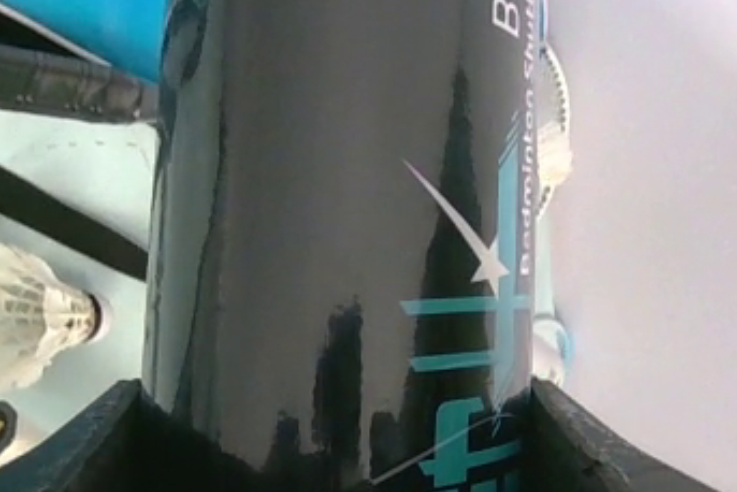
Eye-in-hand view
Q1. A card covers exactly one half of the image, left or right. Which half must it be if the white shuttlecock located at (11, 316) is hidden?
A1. left

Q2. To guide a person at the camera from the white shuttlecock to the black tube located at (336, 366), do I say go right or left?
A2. right

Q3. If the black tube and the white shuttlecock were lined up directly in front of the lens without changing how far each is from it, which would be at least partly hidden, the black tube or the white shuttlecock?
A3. the white shuttlecock

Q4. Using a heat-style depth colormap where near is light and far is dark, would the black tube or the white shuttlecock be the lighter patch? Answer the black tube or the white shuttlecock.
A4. the black tube

